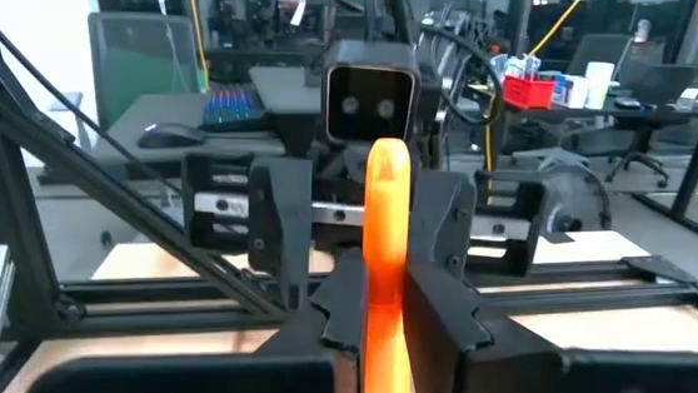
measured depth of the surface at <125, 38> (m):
2.33
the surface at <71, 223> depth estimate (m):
2.31
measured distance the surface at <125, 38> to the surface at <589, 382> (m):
2.81
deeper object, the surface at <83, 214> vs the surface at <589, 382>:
surface at <83, 214>
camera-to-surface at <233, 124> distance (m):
0.86
